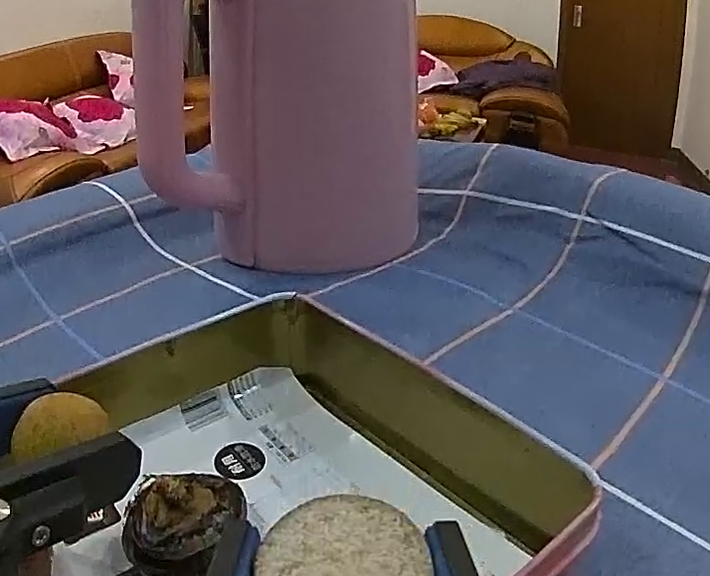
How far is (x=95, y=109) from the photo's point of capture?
2.41 metres

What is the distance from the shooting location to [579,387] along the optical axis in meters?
0.26

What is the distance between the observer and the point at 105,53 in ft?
9.58

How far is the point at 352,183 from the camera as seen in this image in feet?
1.18

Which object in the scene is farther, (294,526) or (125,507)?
(125,507)

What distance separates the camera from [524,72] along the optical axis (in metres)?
3.28

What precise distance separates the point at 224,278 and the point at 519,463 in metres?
0.24

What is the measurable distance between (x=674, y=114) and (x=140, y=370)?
4477 mm

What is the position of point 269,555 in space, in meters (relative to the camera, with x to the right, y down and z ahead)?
(-0.015, 0.048, 0.103)

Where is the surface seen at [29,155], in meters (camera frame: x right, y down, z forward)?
(-1.176, -0.525, 1.980)

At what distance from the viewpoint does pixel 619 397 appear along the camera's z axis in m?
0.26

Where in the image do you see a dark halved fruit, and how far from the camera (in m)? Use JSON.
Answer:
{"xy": [186, 512], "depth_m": 0.168}

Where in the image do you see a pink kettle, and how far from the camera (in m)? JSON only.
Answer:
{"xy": [290, 95], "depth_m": 0.330}

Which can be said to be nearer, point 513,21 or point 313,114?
point 313,114

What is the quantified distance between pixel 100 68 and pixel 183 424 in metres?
3.19

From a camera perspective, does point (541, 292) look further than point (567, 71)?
No

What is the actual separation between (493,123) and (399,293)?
9.636ft

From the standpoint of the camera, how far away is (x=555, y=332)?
1.000 ft

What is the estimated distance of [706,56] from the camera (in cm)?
328.0
